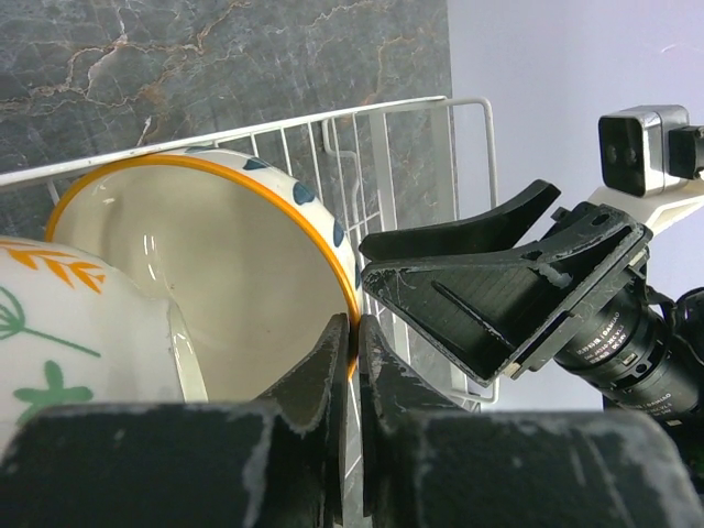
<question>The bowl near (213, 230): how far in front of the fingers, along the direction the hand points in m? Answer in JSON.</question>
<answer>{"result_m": 0.034}</answer>
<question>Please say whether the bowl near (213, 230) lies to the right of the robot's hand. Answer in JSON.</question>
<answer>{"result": false}</answer>
